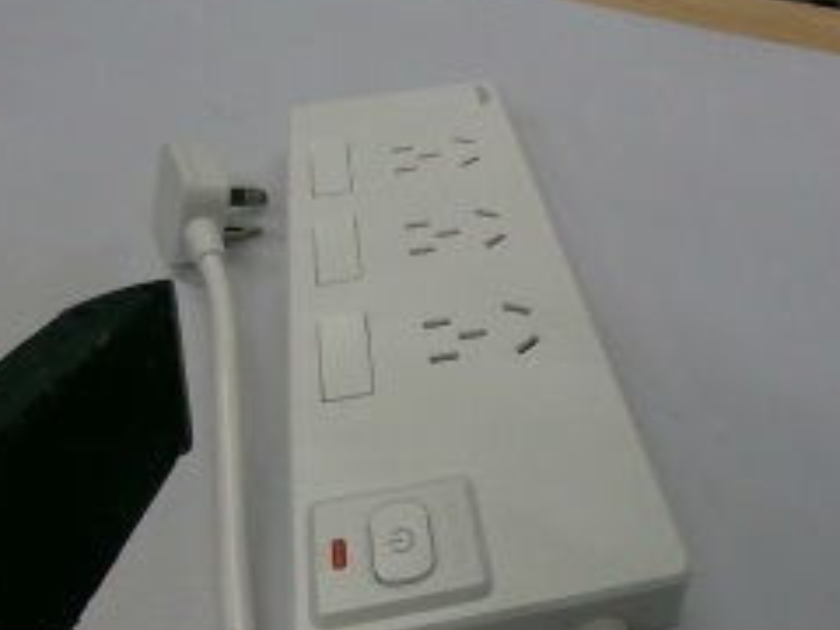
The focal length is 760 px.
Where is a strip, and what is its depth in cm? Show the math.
Location: (463, 362)
Edge pixels: (292, 379), (614, 376)
Size in the image = sqrt((614 - 292)**2 + (379 - 376)**2) = 322 px
True size ~ 8.4 cm
Distance = focal length * true size / size in the image = 760 * 8.4 / 322 = 19.8 cm
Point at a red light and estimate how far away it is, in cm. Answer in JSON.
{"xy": [341, 554], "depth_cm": 16.2}
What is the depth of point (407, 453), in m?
0.182
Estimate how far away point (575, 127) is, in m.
0.326
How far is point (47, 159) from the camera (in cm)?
32.8
